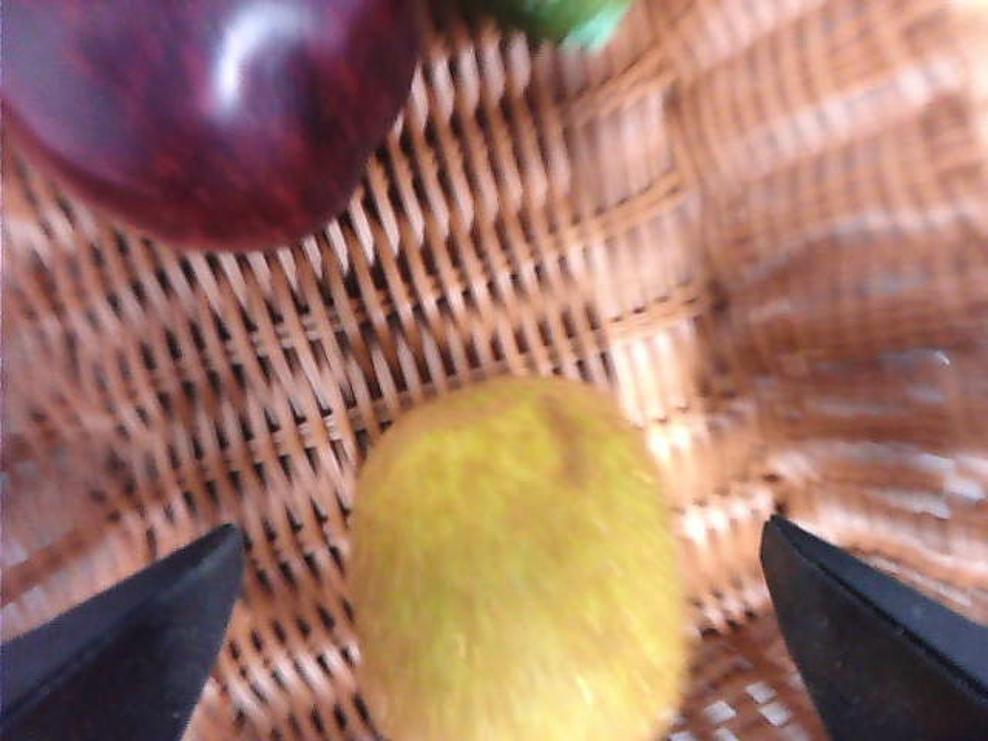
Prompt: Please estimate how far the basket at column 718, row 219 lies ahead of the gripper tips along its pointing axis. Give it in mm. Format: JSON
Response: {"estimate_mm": 32}

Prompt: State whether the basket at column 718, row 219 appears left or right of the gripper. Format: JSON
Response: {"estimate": "right"}

